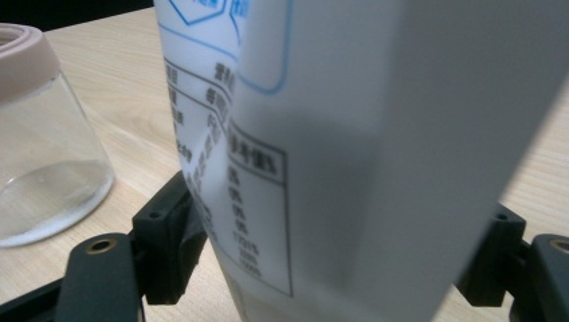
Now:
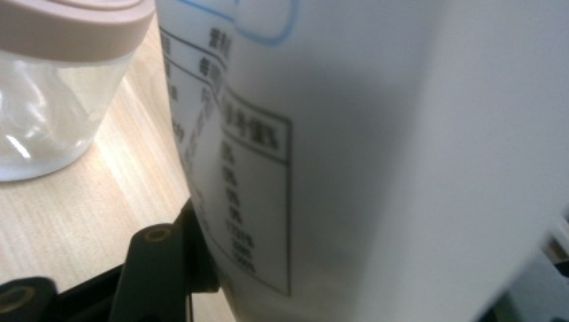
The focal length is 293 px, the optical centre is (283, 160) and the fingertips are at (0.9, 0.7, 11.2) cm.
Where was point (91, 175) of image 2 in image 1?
[124, 199]
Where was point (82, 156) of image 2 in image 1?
[111, 190]
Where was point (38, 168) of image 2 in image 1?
[84, 211]
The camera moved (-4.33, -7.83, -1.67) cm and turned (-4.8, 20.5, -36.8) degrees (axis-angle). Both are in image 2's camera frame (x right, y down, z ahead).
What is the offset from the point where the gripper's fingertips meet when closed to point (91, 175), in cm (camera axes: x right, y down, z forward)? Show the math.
In image 1: (124, 199)
Lens distortion: small
Without the rotation = (124, 199) rotated by (4.8, -20.5, 36.8) degrees = (-27, 6)
Shift in y = 6 - 175 = -169 px
Pixels from centre = 6 - 160 = -154 px
Depth = (focal length * move down - pixels from centre * move ahead) / shift = (293 * (-7.83) - (-154) * (-1.67)) / (-169) = (-2294.19 - 257.18) / (-169) = -2551.37 / (-169) = 15.1 cm
Right of the camera = (x - centre x) * depth / focal length = (91 - 283) * 15.1 / 293 = -9.9 cm
Down from the camera = (y - centre y) * depth / focal length = (175 - 160) * 15.1 / 293 = 0.8 cm
Offset = (right, down, depth) - fingertips = (-9.9, 0.8, 15.1) - (0.9, 0.7, 11.2) = (-10.8, 0.1, 3.9) cm
Between the fingers? no
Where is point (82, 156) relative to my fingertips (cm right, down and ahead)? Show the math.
In image 1: (111, 190)
Lens distortion: small
Without the rotation = (111, 190) rotated by (4.8, -20.5, 36.8) degrees = (-39, -17)
Shift in y = -17 - 156 = -173 px
Pixels from centre = -17 - 160 = -177 px
Depth = (focal length * move down - pixels from centre * move ahead) / shift = (293 * (-7.83) - (-177) * (-1.67)) / (-173) = (-2294.19 - 295.59) / (-173) = -2589.78 / (-173) = 15.0 cm
Right of the camera = (x - centre x) * depth / focal length = (82 - 283) * 15.0 / 293 = -10.3 cm
Down from the camera = (y - centre y) * depth / focal length = (156 - 160) * 15.0 / 293 = -0.2 cm
Offset = (right, down, depth) - fingertips = (-10.3, -0.2, 15.0) - (0.9, 0.7, 11.2) = (-11.2, -0.9, 3.8) cm
Between the fingers? no
